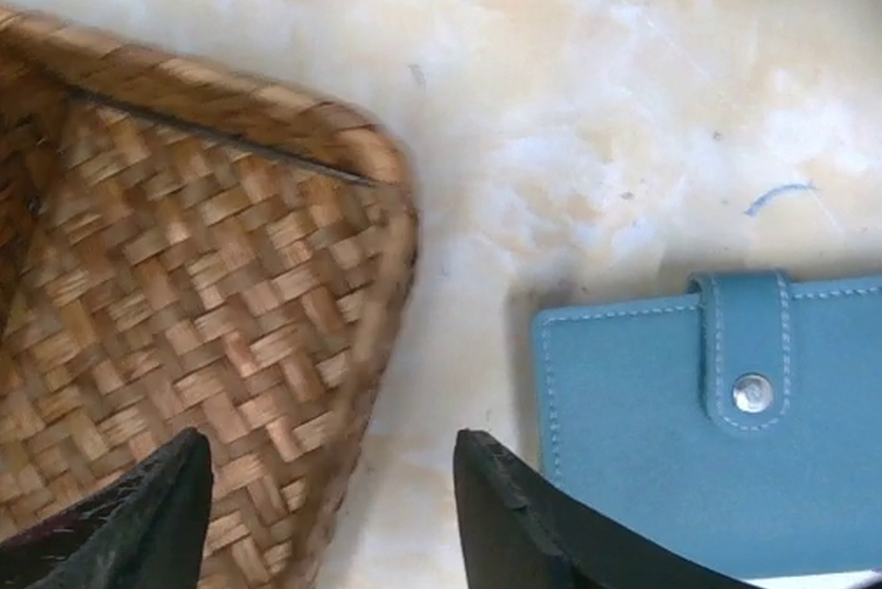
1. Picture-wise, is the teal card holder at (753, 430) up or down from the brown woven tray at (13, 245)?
down
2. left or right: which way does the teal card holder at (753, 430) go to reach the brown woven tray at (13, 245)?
left
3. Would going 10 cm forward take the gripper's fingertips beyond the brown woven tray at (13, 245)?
Yep
